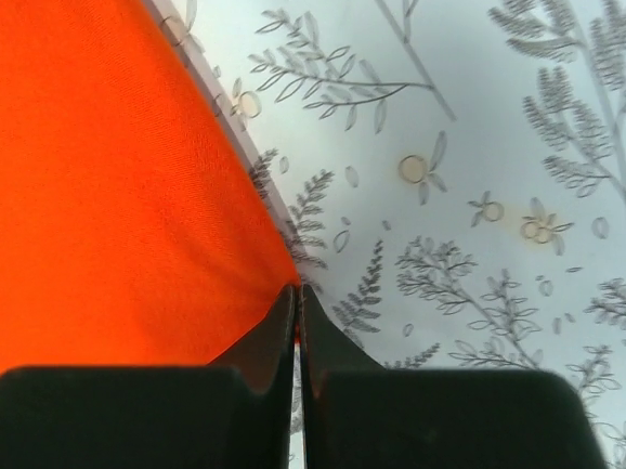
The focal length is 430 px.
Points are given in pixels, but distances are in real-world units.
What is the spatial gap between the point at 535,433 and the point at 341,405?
1.4 centimetres

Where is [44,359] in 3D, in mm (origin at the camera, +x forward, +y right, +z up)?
(177, -115, -53)

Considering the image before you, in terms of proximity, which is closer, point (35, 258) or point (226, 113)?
point (226, 113)

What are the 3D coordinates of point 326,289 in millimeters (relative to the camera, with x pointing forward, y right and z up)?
(152, 5, -20)

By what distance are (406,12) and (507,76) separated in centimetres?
3.3

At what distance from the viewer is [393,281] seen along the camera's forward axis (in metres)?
0.146

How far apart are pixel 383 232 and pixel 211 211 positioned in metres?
0.059

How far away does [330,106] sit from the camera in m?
0.131

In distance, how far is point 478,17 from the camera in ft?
0.379

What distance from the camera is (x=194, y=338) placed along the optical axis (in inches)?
6.43

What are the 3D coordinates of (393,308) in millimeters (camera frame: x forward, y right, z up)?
(149, 28, -26)

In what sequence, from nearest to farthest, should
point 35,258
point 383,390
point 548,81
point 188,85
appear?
point 383,390
point 548,81
point 188,85
point 35,258

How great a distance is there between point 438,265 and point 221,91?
0.091m

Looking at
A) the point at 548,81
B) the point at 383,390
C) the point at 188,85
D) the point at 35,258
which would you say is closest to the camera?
the point at 383,390

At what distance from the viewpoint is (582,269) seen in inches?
5.16

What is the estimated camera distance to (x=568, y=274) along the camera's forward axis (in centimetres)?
13.3

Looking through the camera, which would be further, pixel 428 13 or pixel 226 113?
pixel 226 113

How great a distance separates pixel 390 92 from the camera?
126 millimetres

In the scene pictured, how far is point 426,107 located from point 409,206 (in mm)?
30

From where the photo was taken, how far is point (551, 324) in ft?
0.455

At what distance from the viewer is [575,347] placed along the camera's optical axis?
5.50 inches

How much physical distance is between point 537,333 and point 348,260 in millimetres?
67

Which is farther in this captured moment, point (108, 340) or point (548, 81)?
point (108, 340)
